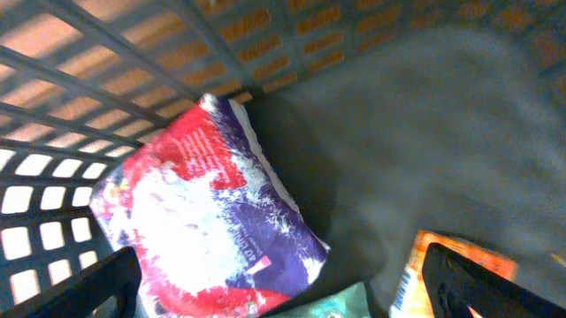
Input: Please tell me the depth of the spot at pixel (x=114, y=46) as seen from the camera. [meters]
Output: 0.129 meters
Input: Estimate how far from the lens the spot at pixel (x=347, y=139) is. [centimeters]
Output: 21.3 centimeters
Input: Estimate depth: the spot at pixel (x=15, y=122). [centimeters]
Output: 15.4 centimeters
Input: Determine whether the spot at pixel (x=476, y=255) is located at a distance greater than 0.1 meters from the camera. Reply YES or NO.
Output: YES
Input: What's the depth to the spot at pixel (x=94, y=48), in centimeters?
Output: 12.6 centimeters
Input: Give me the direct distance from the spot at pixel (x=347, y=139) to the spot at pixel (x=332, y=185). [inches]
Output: 1.4 inches
